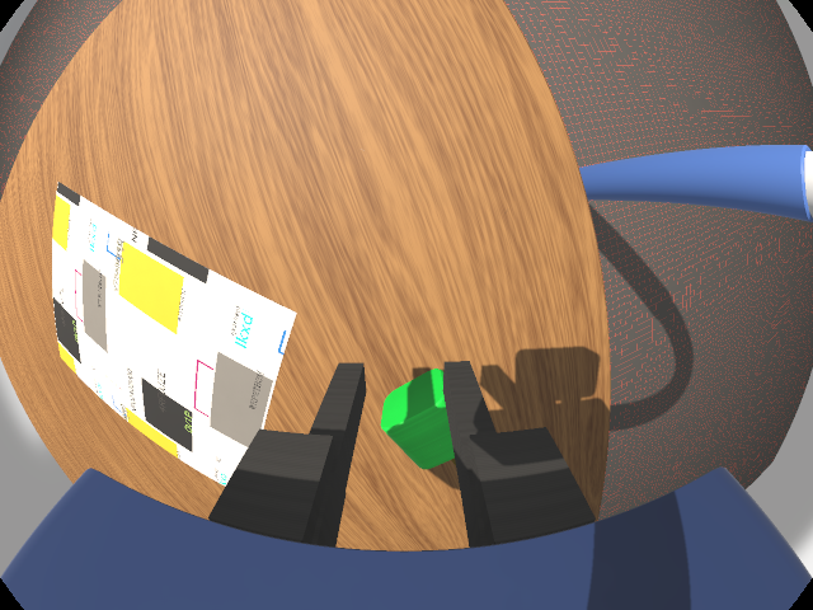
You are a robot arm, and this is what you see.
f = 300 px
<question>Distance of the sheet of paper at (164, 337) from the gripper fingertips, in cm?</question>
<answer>It measures 18.5 cm.</answer>
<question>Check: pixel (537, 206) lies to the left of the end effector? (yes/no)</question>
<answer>No</answer>
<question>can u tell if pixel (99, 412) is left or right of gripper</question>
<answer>Going by the photo, left.</answer>
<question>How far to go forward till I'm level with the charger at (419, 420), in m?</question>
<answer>It's 0.017 m.</answer>
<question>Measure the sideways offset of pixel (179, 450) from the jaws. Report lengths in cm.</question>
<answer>It's 21.5 cm to the left.</answer>
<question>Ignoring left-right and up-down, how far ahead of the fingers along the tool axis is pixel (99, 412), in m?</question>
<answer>Something like 0.060 m.</answer>
